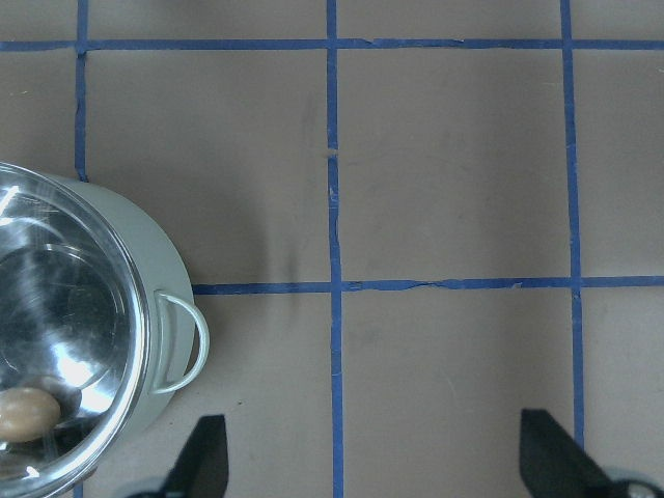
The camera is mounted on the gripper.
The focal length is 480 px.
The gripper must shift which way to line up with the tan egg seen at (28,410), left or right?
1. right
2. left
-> 2.
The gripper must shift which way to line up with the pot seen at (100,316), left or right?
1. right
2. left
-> 2.
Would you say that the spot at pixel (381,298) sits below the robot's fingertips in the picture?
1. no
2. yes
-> 1.
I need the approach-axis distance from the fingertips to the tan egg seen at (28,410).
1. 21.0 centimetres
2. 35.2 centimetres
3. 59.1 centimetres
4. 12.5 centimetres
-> 1.
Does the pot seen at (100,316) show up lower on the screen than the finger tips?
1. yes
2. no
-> 2.
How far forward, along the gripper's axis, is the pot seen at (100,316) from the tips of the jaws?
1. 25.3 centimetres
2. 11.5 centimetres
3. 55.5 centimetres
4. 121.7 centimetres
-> 1.
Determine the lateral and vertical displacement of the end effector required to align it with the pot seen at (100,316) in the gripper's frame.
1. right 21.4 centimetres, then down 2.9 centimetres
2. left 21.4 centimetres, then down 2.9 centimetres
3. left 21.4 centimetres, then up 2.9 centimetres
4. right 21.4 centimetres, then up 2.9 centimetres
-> 2.
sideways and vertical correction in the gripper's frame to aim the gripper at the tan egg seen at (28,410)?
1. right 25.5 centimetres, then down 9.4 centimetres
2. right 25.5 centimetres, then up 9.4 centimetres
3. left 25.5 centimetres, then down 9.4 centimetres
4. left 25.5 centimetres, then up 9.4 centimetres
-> 3.
